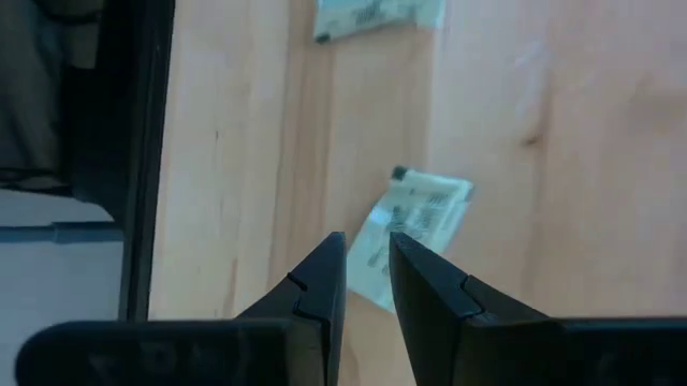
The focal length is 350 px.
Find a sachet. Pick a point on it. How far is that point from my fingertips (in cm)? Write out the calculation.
Where the fingertips would meet: pixel (375, 251), depth ≈ 10.9 cm
Sachet: pixel (376, 257), depth ≈ 14.7 cm
Forward = object depth - fingertip depth = 14.7 - 10.9 = 3.8 cm
Right of the fingertips ≈ 0.4 cm
Down from the fingertips ≈ 0.9 cm
Total distance = √(forward² + right² + down²) = √(3.8² + 0.4² + 0.9²) = 3.9 cm
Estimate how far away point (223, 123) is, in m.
0.180
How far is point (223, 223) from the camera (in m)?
0.176
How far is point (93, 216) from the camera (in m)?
0.617
